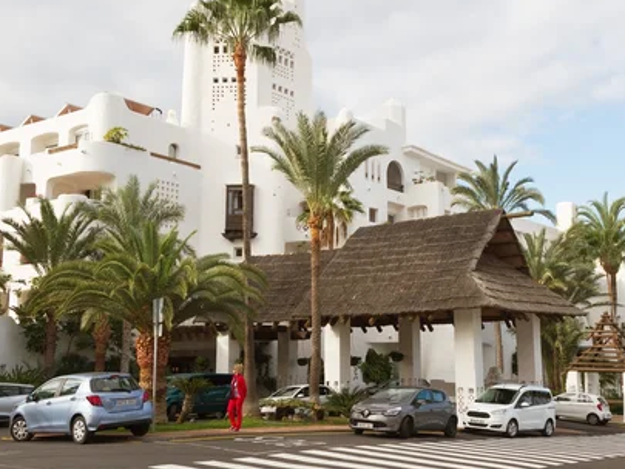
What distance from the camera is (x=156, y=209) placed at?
33862mm

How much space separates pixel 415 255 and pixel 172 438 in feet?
43.4

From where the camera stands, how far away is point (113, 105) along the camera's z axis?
1804 inches

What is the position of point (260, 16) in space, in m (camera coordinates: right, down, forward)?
(-1.83, -7.63, 28.54)

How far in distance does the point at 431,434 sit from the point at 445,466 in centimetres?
884

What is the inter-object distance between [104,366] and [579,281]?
30.6 meters

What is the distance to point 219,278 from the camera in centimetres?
2402

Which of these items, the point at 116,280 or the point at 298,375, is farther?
the point at 298,375

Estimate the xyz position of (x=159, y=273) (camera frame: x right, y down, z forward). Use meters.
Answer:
(-4.15, 1.07, 22.54)

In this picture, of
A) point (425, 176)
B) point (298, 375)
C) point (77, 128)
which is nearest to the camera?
point (298, 375)

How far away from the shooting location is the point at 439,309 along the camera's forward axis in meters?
26.4

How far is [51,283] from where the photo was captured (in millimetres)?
23881

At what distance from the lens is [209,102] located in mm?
52312

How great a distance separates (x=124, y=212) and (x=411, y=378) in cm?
1302

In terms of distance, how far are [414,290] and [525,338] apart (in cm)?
581

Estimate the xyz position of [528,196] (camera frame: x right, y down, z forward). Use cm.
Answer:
(1168, -204, 4373)

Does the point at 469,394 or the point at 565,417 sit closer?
the point at 469,394

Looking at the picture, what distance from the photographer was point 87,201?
37793mm

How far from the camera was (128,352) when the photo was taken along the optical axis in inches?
1367

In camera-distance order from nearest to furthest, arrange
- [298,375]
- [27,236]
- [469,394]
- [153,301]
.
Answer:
[153,301]
[469,394]
[27,236]
[298,375]

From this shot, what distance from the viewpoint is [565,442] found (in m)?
23.6

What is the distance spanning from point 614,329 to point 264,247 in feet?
67.2

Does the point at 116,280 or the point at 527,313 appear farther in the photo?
the point at 527,313
